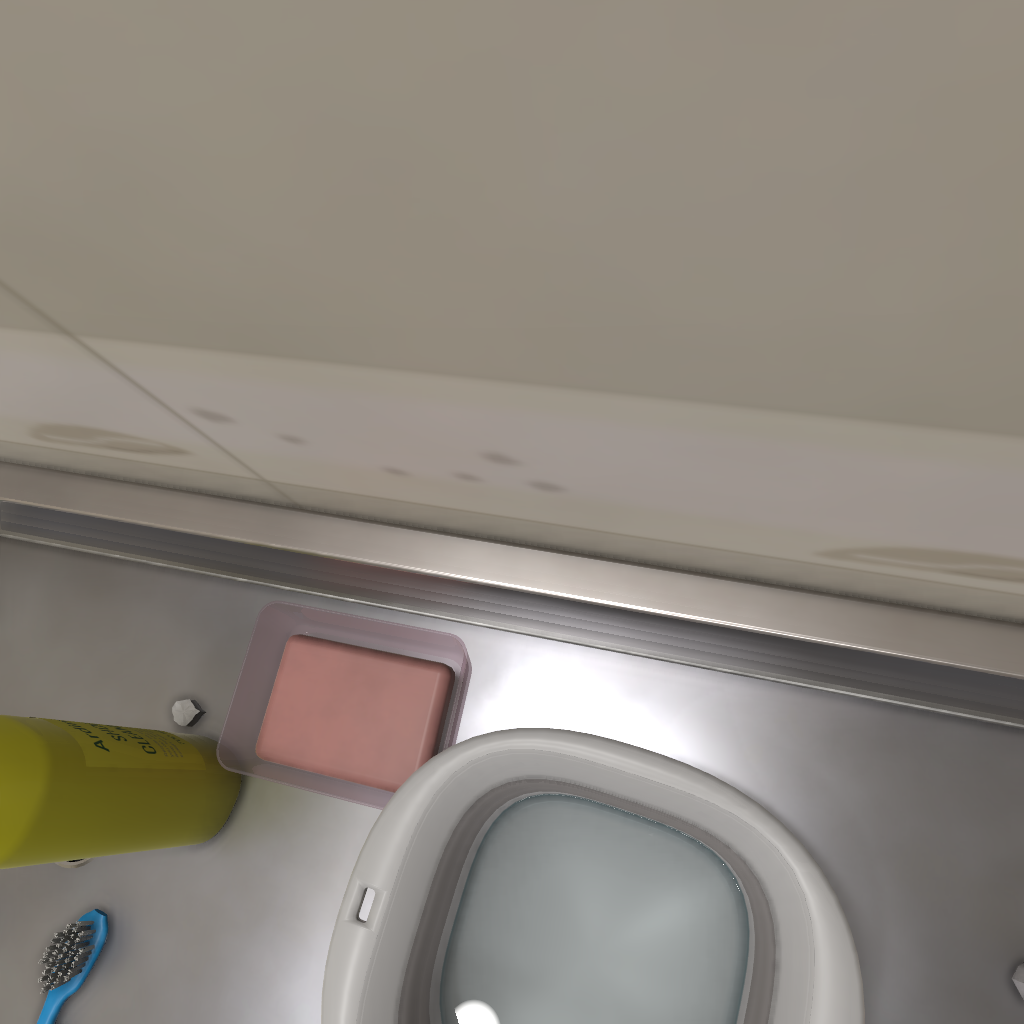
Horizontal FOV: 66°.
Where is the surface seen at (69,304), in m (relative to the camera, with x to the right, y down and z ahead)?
(-0.142, -0.067, 0.252)

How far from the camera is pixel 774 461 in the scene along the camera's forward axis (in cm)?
25.1

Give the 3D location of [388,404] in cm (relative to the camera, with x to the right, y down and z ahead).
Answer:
(-4.3, -3.8, 27.5)

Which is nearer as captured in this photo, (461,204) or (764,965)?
(461,204)

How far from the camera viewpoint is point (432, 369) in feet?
0.789

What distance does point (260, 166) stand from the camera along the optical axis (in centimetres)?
16.5

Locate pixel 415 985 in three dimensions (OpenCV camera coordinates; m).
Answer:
(-0.053, 0.261, 0.433)

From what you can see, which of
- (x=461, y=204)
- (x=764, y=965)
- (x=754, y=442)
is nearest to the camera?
(x=461, y=204)

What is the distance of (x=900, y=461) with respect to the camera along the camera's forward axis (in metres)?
0.232

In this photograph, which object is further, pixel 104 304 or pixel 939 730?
pixel 939 730

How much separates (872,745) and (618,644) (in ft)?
0.535

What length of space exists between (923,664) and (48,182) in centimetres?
38.4

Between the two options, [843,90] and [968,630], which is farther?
[968,630]

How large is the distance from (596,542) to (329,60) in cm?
27.8

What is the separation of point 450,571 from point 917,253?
0.304 metres

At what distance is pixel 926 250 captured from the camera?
14.7 cm

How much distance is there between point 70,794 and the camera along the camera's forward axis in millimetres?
385

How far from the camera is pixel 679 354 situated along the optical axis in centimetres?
20.1

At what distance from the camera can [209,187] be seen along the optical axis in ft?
0.578

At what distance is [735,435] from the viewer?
239 millimetres

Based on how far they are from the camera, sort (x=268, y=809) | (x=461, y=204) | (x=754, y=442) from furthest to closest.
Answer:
1. (x=268, y=809)
2. (x=754, y=442)
3. (x=461, y=204)

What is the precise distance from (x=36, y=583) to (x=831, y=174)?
2.186 ft

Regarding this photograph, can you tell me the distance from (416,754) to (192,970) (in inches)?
8.06
